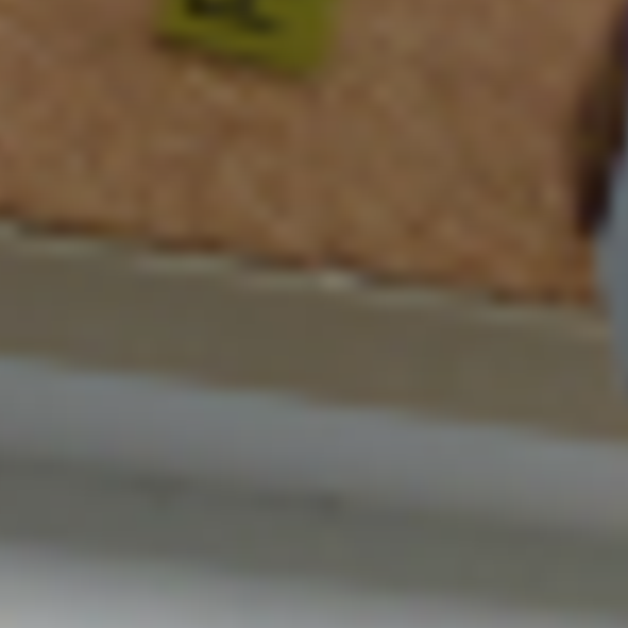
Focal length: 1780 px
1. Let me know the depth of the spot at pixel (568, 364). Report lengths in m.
~0.357 m.
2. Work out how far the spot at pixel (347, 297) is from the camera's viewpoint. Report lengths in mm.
~341 mm.
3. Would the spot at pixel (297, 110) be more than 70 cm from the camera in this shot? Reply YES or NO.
NO.
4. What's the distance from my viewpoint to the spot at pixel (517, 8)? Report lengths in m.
~0.395 m.
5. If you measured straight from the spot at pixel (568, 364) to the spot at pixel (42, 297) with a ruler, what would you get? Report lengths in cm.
~10.5 cm.
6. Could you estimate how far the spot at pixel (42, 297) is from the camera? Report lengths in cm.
~34.2 cm.
